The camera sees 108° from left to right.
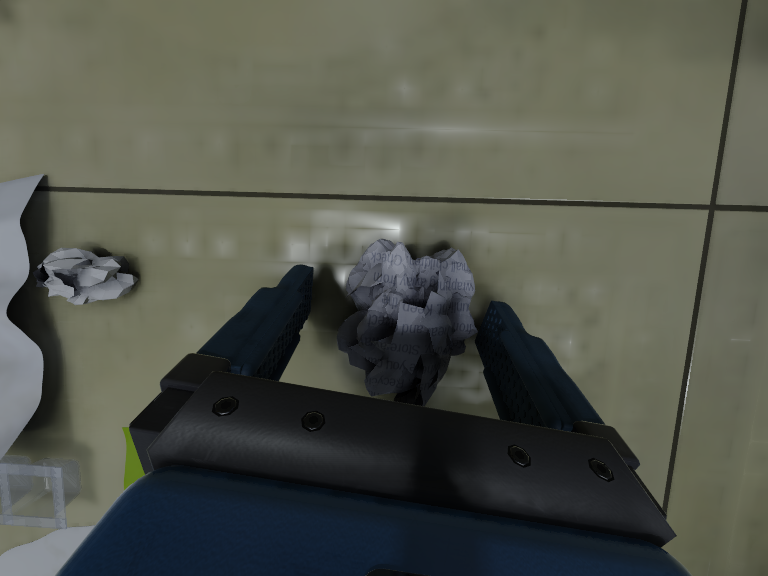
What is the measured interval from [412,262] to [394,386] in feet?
0.198

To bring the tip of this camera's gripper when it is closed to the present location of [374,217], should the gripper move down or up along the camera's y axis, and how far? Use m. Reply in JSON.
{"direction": "up", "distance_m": 0.052}

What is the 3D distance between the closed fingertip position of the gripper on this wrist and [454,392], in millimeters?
72

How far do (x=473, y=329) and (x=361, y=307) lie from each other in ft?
0.189

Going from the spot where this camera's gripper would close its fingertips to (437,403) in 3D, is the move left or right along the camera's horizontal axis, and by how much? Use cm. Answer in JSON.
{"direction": "right", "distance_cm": 2.6}

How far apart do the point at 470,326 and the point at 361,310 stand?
0.055 metres

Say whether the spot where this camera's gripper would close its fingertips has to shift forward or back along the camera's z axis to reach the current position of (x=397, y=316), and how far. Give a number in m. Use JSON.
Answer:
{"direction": "back", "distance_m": 0.023}

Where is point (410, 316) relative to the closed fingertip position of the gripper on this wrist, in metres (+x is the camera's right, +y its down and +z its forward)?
(0.004, 0.003, -0.032)

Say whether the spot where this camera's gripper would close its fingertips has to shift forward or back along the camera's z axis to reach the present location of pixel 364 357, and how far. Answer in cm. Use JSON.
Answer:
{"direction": "back", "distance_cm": 2.1}

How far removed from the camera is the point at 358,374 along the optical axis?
0.587 ft

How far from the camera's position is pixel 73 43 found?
6.39 inches

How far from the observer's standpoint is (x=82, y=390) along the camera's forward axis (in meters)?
0.186

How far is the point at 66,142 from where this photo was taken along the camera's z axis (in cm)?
16.9

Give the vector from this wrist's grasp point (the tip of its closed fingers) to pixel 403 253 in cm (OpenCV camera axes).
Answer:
(0.1, -2.6, -2.2)

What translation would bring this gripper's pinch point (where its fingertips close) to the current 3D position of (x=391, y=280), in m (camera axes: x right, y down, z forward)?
(-0.004, -0.013, -0.020)

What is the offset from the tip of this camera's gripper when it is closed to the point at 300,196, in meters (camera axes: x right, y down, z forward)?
(-0.058, -0.065, 0.015)

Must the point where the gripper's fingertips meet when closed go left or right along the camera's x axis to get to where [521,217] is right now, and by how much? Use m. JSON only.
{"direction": "right", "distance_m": 0.073}

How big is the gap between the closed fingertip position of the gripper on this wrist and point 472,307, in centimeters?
5.0

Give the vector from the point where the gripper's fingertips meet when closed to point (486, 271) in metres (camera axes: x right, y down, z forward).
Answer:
(0.054, -0.020, 0.017)

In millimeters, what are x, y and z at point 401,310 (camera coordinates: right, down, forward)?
(8, 10, 121)
